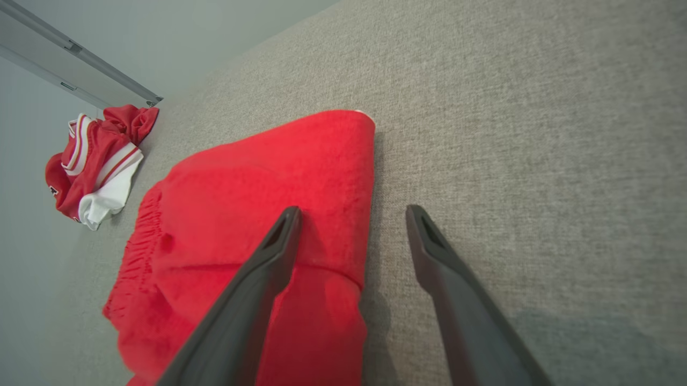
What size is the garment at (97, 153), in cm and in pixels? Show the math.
Real size ≈ 16.2 cm
Edges: (72, 218), (115, 108)
Size in the image = √((115 − 72)² + (218 − 108)²) = 118 px
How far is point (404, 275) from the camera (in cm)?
10.8
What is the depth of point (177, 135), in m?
0.29
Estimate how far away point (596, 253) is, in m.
0.08
